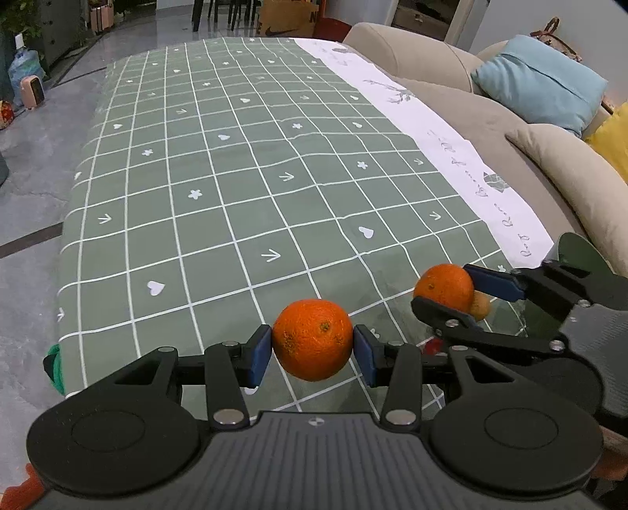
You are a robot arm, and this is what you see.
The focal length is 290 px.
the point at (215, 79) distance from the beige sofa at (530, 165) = 0.66 m
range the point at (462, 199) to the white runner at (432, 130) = 0.18 m
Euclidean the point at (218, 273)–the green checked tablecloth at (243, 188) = 0.10 m
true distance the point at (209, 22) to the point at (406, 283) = 3.41 m
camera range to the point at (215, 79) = 0.43 m
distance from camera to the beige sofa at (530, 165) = 0.48 m
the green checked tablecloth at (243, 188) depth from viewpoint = 0.28 m
